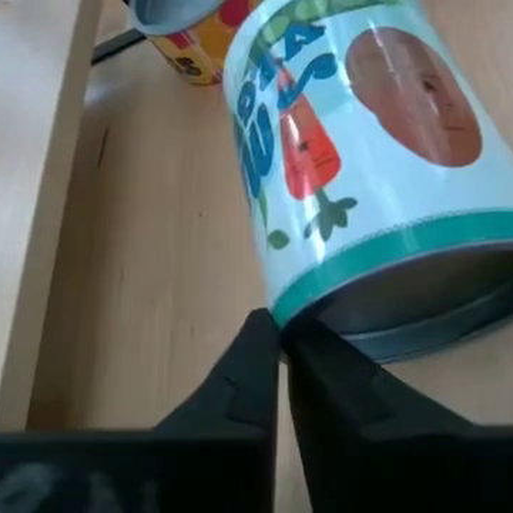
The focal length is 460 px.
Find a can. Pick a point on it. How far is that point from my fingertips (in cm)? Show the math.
Where the fingertips would meet: pixel (288, 335), depth ≈ 10.9 cm
Can: pixel (413, 250), depth ≈ 7.9 cm
Ahead = object depth − fingertip depth = 7.9 − 10.9 = -3.0 cm
Right of the fingertips ≈ 1.8 cm
Down from the fingertips ≈ -2.0 cm
Straight-line distance = √(ahead² + right² + down²) = √((-3.0)² + 1.8² + (-2.0)²) = 4.0 cm
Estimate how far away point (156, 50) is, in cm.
24.8
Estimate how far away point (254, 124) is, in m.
0.11
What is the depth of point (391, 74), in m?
0.10
